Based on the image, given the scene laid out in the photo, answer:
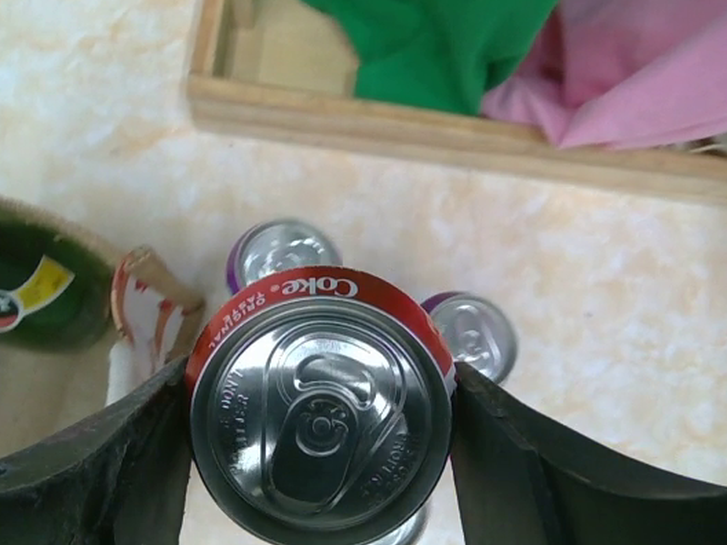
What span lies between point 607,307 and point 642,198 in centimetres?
10.8

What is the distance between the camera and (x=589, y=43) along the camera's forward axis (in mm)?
391

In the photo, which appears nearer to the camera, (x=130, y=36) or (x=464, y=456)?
(x=464, y=456)

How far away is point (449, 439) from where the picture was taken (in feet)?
0.38

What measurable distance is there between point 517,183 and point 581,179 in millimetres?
53

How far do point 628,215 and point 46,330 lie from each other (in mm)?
450

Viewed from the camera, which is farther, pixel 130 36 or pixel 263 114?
pixel 130 36

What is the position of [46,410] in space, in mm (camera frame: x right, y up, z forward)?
(-211, -92, 344)

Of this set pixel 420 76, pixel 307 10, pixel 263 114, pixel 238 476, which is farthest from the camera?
pixel 307 10

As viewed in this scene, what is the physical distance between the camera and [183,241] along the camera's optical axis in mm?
393

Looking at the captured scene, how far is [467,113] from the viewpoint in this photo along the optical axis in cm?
40.8

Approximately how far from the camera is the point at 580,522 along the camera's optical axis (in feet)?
0.21

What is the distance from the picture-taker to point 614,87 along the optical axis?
1.126ft

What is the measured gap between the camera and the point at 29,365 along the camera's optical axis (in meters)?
0.35

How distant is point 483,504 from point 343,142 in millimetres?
351

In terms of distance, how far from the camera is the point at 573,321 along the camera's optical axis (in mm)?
435

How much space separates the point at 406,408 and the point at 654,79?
0.30 meters

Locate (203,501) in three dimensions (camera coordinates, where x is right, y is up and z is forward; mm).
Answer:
(-107, -153, 347)

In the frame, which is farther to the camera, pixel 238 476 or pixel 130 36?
pixel 130 36

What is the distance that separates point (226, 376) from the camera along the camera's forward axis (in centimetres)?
11.2

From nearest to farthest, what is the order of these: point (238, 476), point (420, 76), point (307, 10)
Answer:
point (238, 476) → point (420, 76) → point (307, 10)

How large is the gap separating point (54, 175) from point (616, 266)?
448mm

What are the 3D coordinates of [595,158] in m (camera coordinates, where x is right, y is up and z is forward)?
(0.178, 0.087, 0.425)
